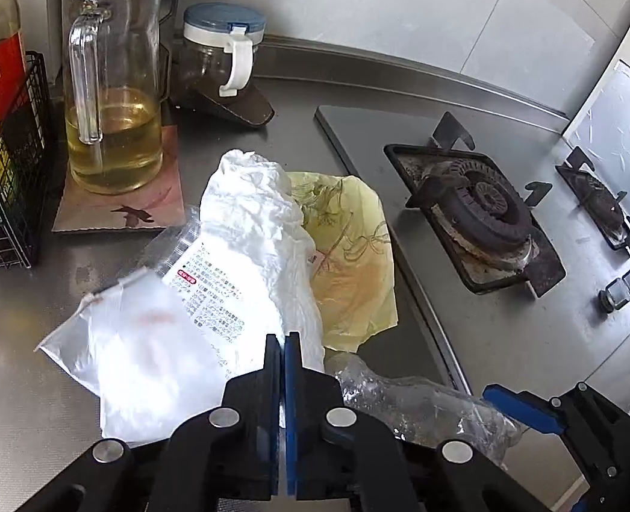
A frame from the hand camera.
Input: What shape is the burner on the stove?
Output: The burner is round.
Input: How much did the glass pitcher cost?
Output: Can't tell from a photo.
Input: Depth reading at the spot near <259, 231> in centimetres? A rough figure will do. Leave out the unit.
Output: 16
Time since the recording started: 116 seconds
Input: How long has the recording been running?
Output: It has been running for 116 seconds.
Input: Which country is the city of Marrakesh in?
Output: Morocco
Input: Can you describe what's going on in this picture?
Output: A black gripper is reaching toward a pile of crumpled plastic bags and wrappers on a metal kitchen counter, beside a gas stove and a pitcher of yellowish liquid.
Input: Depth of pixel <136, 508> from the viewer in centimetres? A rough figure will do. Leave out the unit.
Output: 6
